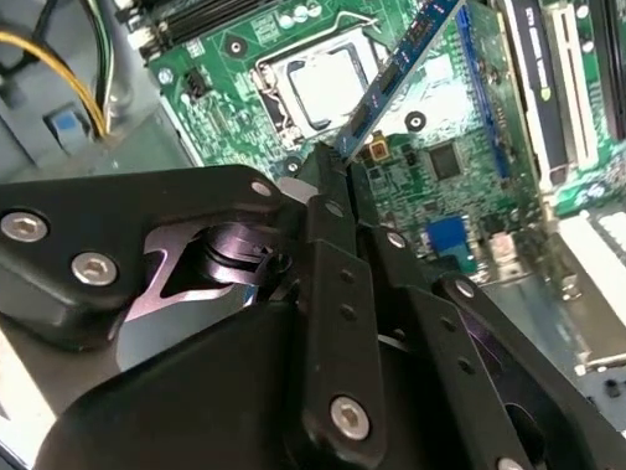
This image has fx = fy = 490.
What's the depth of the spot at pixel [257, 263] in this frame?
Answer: The spot at pixel [257, 263] is at a depth of 11.6 centimetres.
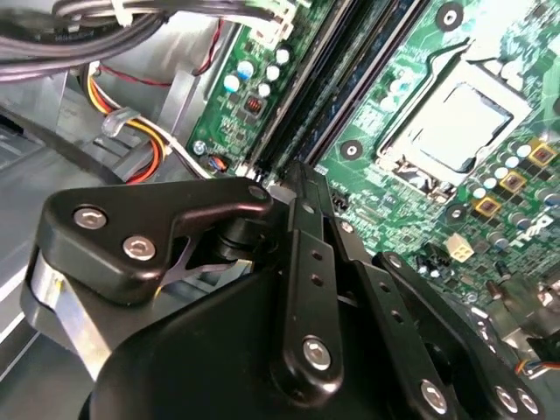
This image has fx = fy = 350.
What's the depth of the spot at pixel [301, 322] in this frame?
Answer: The spot at pixel [301, 322] is at a depth of 7.0 centimetres.
